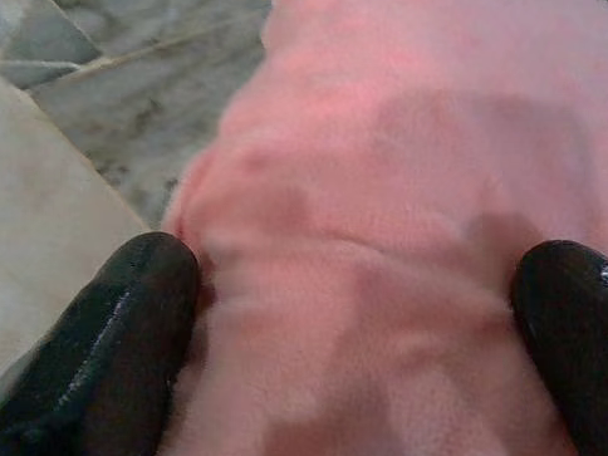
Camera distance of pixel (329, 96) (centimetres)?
10.8
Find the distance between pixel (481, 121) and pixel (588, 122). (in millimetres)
33
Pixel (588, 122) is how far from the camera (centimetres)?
12.2
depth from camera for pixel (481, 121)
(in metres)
0.111
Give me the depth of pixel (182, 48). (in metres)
0.602
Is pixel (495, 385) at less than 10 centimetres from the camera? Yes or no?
yes
